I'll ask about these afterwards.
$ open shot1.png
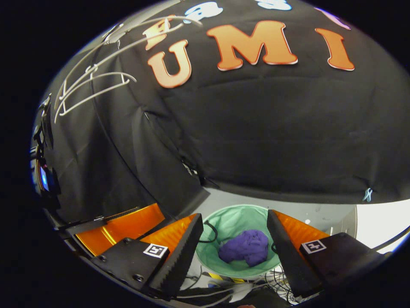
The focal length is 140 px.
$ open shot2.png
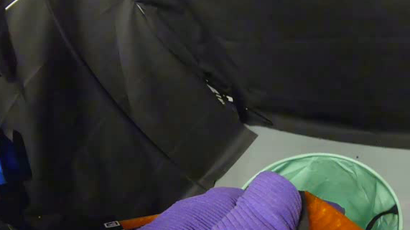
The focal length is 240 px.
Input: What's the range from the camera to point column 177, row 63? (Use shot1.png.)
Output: Somewhere near 61.9 centimetres.
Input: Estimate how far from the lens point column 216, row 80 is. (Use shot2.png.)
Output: Estimated at 120.6 centimetres.
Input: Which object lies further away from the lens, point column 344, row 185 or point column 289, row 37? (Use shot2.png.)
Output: Point column 289, row 37 is further.
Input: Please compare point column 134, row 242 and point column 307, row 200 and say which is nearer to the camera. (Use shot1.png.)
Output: Point column 134, row 242 is closer.
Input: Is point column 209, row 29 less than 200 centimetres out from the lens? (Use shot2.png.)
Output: yes
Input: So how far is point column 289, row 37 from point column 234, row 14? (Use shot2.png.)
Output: I'd say 22.7 centimetres.
